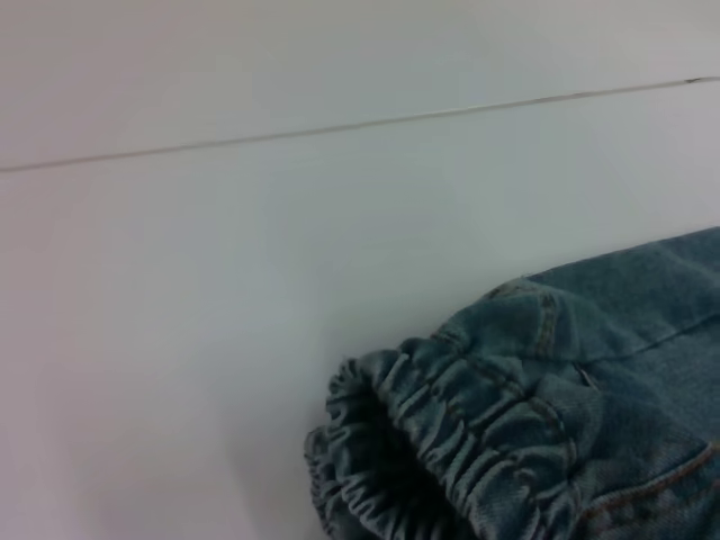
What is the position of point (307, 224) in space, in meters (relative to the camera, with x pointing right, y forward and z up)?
(-0.022, 0.335, 0.024)

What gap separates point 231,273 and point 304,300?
3.5cm

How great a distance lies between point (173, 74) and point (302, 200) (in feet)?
0.404

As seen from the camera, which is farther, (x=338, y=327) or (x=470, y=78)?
(x=470, y=78)

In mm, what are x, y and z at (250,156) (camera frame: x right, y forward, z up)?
(-54, 362, 61)

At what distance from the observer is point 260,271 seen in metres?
0.309

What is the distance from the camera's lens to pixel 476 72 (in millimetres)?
461

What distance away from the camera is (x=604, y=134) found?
438 millimetres

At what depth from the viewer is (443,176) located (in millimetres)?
379

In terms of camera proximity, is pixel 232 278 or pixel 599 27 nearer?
pixel 232 278

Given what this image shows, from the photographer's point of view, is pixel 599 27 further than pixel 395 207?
Yes

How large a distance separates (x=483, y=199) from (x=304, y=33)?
0.180 m

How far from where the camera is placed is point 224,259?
31.1 cm

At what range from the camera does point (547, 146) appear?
1.365 ft

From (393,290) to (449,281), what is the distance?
29mm

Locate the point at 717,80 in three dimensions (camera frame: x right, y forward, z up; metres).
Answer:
(0.277, 0.525, 0.146)

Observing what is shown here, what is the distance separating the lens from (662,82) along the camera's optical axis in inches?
19.79

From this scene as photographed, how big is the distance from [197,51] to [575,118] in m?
0.242

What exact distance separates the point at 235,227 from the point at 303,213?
0.116 feet

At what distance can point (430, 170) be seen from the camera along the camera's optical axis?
38.1cm

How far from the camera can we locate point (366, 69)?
17.34 inches
